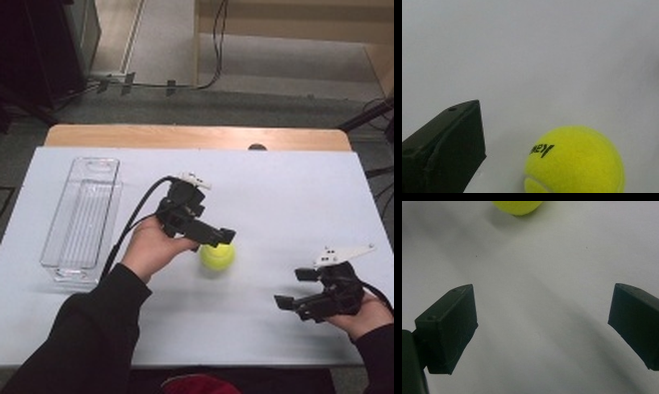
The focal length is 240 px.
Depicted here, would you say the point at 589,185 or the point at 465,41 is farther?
the point at 465,41

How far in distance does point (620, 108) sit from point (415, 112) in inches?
7.02

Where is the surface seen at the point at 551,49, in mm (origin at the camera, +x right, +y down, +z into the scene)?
(22, -48, 243)

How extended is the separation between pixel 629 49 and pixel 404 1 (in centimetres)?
23.0

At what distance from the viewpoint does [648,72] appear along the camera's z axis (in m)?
0.252

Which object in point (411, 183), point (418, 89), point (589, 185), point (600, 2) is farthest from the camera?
point (600, 2)

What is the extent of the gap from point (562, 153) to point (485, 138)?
81 millimetres

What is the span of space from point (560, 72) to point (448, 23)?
0.373 feet

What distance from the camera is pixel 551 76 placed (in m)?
0.229

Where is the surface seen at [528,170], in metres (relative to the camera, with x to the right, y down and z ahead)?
(-0.001, 0.045, 0.143)

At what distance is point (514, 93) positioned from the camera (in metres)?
0.215

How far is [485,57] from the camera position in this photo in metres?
0.227

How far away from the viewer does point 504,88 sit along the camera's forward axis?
0.705 ft

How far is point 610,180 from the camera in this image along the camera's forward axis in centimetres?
12.7

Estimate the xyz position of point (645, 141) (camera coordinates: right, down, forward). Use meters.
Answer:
(0.110, 0.043, 0.212)

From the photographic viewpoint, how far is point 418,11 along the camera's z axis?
0.237m

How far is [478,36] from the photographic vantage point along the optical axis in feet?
0.773

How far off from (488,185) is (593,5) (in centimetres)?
23.2

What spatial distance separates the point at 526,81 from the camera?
222mm

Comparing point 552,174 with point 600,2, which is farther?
point 600,2

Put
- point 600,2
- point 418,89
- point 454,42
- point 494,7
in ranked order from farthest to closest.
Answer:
1. point 600,2
2. point 494,7
3. point 454,42
4. point 418,89

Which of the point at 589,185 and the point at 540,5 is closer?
the point at 589,185

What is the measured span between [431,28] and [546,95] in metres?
0.119
